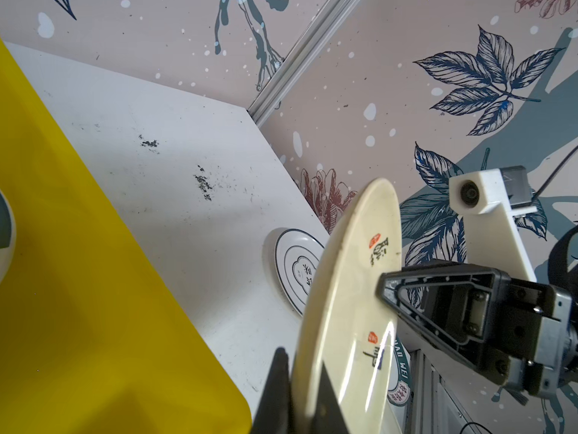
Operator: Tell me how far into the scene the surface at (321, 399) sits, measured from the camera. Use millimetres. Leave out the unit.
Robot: 69
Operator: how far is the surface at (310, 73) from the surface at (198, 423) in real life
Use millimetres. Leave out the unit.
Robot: 676
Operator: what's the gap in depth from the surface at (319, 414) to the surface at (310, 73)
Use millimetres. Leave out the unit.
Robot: 579
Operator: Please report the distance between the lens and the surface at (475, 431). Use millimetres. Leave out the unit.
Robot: 572
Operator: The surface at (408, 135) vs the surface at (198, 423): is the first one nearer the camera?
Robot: No
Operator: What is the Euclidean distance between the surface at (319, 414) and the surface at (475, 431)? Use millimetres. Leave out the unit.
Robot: 775
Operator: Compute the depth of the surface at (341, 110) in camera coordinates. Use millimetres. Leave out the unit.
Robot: 614
